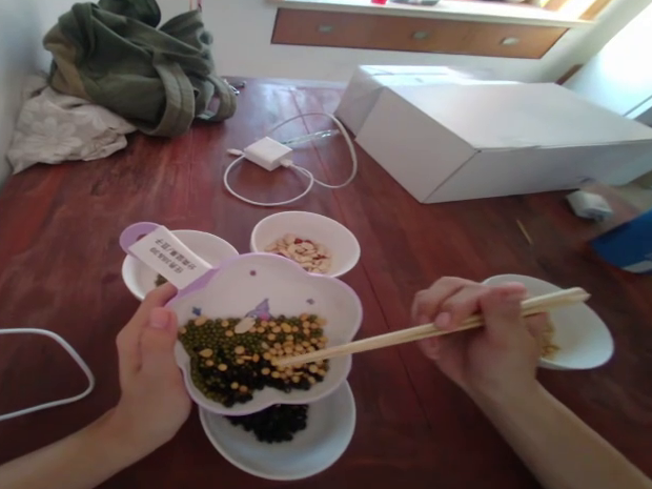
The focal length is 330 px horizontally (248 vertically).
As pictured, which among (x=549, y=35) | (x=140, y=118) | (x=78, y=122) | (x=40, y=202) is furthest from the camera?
(x=549, y=35)

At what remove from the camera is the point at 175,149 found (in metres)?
0.510

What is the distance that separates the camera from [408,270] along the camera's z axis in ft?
1.560

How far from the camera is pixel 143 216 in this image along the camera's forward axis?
1.303 ft

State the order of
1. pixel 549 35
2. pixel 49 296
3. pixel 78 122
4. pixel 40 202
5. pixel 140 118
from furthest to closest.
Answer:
pixel 549 35
pixel 140 118
pixel 78 122
pixel 40 202
pixel 49 296

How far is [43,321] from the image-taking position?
0.884ft

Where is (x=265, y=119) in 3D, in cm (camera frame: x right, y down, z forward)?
(-11.6, -33.1, 64.7)

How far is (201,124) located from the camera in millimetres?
583

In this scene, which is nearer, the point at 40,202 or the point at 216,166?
the point at 40,202

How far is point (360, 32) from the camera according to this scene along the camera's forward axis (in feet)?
5.400

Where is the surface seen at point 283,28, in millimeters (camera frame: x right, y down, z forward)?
(-184, -1319, 1479)

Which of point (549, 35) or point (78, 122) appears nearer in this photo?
point (78, 122)

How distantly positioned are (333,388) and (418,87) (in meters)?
0.593

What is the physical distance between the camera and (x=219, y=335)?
0.814 feet

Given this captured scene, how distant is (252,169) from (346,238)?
0.768 feet

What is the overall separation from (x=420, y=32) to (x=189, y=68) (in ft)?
5.458

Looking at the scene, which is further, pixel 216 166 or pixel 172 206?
pixel 216 166

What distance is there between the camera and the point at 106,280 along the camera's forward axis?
1.058ft

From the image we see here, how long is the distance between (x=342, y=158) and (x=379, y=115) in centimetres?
10.3

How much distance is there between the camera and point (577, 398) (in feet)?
1.406

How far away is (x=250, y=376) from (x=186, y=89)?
21.50 inches

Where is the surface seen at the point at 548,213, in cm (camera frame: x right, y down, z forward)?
(33.4, -6.8, 65.6)

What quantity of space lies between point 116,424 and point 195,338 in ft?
0.284
